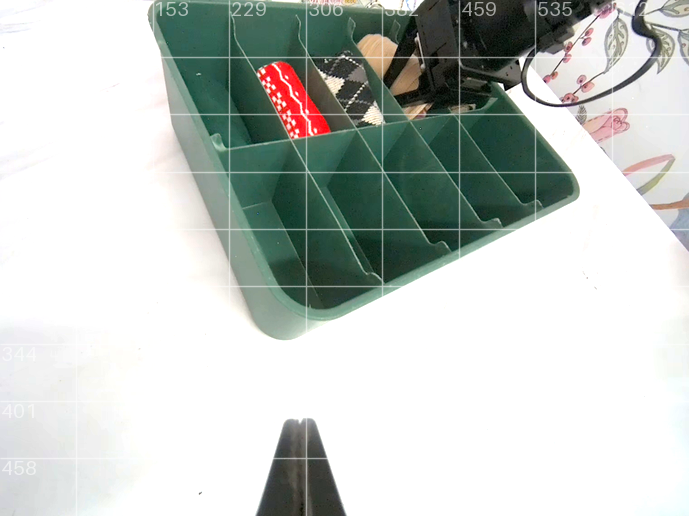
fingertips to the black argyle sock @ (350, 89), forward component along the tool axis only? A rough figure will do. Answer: 24 centimeters forward.
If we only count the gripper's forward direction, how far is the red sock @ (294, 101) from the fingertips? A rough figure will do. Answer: I'd say 21 centimeters.
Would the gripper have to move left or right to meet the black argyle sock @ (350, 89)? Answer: My answer: right.
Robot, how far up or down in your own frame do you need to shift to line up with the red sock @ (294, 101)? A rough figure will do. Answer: Just 9 centimeters up.
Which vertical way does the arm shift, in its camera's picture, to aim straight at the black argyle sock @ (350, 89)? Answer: Up, in its own frame.
